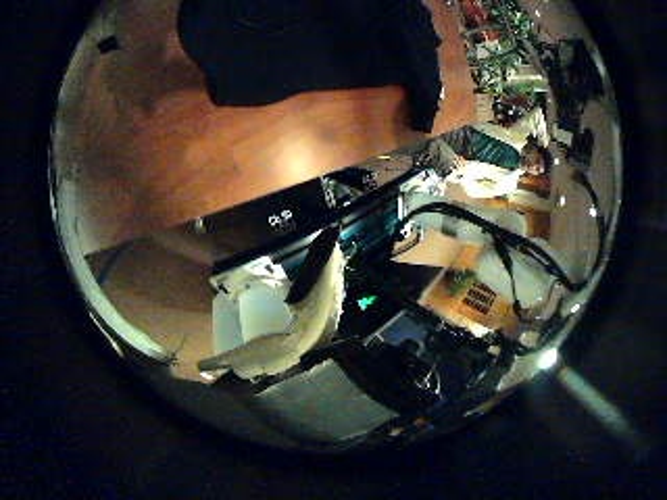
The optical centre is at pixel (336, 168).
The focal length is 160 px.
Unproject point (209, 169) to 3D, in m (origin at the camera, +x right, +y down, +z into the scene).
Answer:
(-0.148, 0.001, 0.153)

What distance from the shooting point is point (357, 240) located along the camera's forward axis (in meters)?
0.352

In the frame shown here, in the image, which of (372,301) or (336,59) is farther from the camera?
(372,301)

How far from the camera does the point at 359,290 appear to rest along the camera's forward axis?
0.342 metres

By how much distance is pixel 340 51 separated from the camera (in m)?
0.193

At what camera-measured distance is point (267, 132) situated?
182 mm

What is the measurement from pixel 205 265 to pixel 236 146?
3.605ft

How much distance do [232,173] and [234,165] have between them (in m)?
0.010

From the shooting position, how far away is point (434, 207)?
0.926ft

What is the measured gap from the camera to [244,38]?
13.0 cm

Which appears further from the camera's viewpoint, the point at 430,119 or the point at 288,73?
the point at 430,119

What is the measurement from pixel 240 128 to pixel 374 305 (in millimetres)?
443

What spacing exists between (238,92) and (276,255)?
0.266m

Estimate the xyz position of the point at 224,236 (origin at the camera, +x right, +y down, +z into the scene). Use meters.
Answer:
(-0.660, 0.400, 0.761)

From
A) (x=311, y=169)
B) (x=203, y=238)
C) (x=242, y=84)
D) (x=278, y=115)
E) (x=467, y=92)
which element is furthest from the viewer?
(x=203, y=238)

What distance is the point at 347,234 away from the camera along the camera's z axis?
1.095 feet

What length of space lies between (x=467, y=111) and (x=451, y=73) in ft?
0.647

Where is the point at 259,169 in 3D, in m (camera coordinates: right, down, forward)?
(-0.094, 0.001, 0.183)

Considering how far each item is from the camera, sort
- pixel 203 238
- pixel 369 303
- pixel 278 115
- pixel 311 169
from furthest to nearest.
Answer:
pixel 203 238
pixel 369 303
pixel 311 169
pixel 278 115

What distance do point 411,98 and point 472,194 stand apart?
1.171 m

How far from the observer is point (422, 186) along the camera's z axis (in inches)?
17.28

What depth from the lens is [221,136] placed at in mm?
156

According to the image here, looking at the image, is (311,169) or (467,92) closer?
(311,169)
